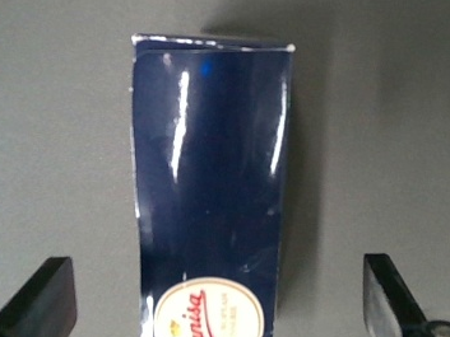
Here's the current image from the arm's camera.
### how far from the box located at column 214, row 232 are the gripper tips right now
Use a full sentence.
From the fingertips, the distance to the box located at column 214, row 232 comes to 33 mm.

